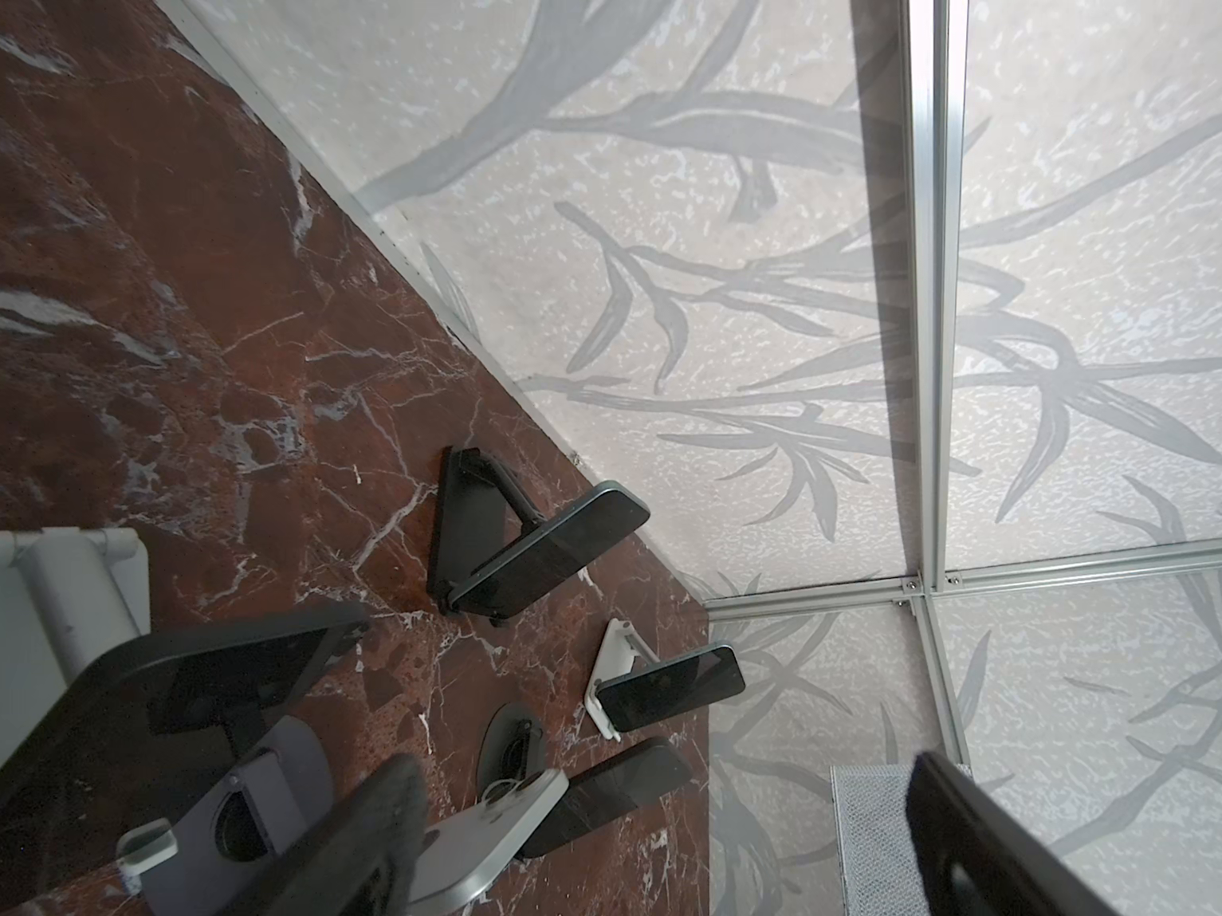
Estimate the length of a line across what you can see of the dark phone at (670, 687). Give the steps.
Actual size ≈ 14.5 cm
Opposite edges: (604, 711), (738, 664)
Size in pixels = sqrt((738 - 604)^2 + (711 - 664)^2) = 142 px
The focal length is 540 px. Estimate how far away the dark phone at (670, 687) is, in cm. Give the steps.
Depth = focal length * actual size / size in pixels = 540 * 14.5 / 142 = 55.1 cm
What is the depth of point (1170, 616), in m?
0.76
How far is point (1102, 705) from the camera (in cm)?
74.7
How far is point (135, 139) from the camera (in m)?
0.27
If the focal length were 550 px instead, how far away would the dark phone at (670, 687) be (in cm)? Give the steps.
Depth = focal length * actual size / size in pixels = 550 * 14.5 / 142 = 56.2 cm
